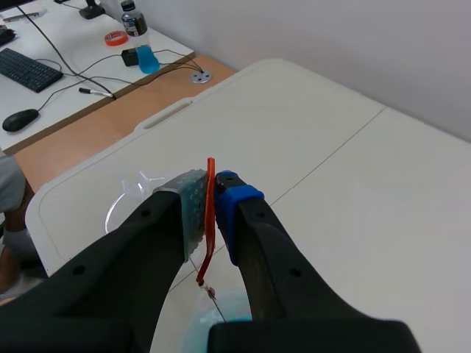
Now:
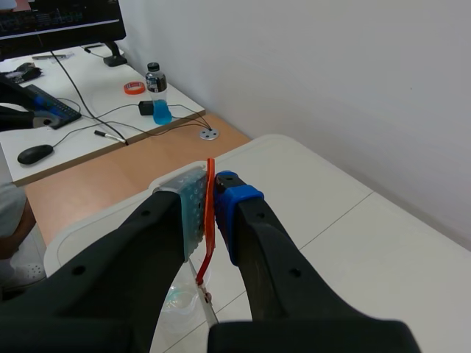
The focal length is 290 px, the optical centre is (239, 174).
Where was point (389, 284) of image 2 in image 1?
[409, 204]
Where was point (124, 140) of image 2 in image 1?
[110, 94]
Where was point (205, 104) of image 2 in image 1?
[194, 46]
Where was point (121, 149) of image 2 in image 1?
[110, 104]
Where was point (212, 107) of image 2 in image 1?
[202, 48]
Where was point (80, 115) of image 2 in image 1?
[62, 74]
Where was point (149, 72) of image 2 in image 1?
[124, 13]
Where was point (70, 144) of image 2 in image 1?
[55, 105]
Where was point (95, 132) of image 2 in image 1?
[79, 89]
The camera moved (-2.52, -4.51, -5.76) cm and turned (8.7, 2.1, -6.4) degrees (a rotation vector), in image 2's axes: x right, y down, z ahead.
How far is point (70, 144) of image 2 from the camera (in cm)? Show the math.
Match in image 1: (55, 105)
Lens distortion: small
With the camera's turn undone = (55, 105) rotated by (-8.7, -2.1, 6.4) degrees = (52, 129)
Parallax in x = 52 - 70 = -18 px
Pixels from centre = 52 - 239 = -187 px
Depth = (focal length * move right - pixels from centre * move ahead) / parallax = (290 * (-2.52) - (-187) * (-5.76)) / (-18) = (-730.8 - 1077.12) / (-18) = -1807.92 / (-18) = 100.4 cm
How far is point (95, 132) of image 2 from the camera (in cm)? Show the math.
Match in image 1: (79, 89)
Lens distortion: small
With the camera's turn undone = (79, 89) rotated by (-8.7, -2.1, 6.4) degrees = (79, 116)
Parallax in x = 79 - 95 = -16 px
Pixels from centre = 79 - 239 = -160 px
Depth = (focal length * move right - pixels from centre * move ahead) / parallax = (290 * (-2.52) - (-160) * (-5.76)) / (-16) = (-730.8 - 921.6) / (-16) = -1652.4 / (-16) = 103.3 cm
